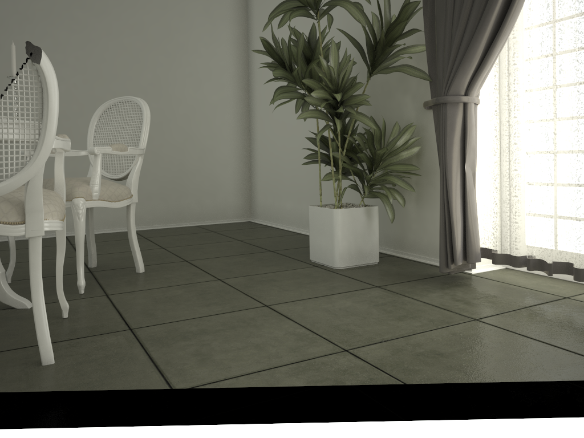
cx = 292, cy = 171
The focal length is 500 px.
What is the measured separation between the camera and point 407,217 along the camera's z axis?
3250 millimetres

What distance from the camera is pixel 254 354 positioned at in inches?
65.8

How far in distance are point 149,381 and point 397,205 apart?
7.22ft

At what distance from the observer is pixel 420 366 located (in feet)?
5.08

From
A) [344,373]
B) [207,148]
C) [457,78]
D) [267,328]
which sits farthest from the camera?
[207,148]

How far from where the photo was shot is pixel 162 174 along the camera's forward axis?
196 inches

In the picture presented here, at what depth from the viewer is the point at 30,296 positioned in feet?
8.11

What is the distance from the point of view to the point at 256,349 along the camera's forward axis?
1716 millimetres

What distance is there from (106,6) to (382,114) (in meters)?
2.90

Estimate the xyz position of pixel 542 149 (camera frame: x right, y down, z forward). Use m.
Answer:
(1.18, -0.10, 2.37)

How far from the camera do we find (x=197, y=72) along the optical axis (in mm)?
5126

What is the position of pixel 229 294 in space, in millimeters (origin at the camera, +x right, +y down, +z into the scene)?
(-301, 594, 2430)

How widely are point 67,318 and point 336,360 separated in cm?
119

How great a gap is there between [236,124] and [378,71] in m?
2.67

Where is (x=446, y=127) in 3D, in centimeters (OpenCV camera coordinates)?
(77, -22, 249)

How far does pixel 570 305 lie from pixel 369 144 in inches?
52.5

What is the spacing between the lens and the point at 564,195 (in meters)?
2.27

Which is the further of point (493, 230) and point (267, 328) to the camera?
point (493, 230)

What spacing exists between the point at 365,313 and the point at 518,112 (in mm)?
1226

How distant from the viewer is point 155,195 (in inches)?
194

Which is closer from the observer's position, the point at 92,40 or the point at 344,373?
the point at 344,373

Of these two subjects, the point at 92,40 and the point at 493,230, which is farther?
the point at 92,40

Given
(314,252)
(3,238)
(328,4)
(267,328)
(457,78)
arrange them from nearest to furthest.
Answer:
(267,328) < (457,78) < (328,4) < (314,252) < (3,238)
